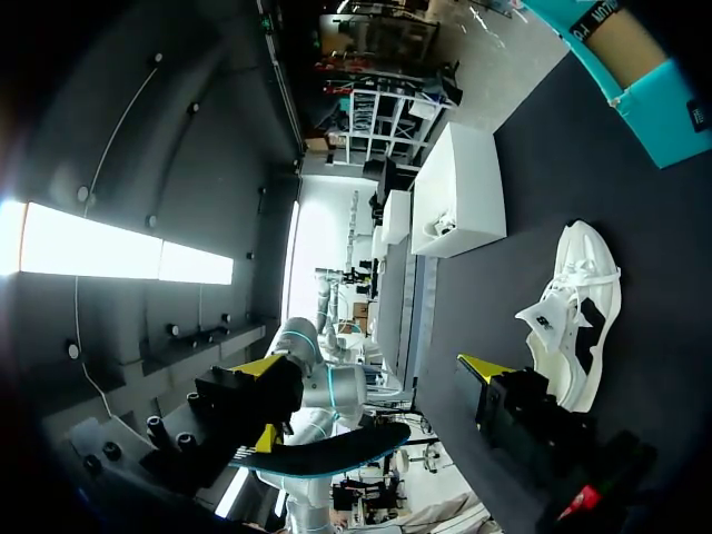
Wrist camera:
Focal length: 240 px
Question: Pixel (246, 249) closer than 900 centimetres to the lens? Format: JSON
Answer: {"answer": true}

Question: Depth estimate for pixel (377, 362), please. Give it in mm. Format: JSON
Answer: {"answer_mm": 4162}

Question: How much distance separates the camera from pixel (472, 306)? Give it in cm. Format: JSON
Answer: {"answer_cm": 63.0}

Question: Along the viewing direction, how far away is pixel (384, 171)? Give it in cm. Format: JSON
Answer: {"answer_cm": 359.1}

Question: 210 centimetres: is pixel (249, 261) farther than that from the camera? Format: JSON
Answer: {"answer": true}

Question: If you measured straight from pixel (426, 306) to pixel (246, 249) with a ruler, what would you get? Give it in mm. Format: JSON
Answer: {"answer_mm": 4282}

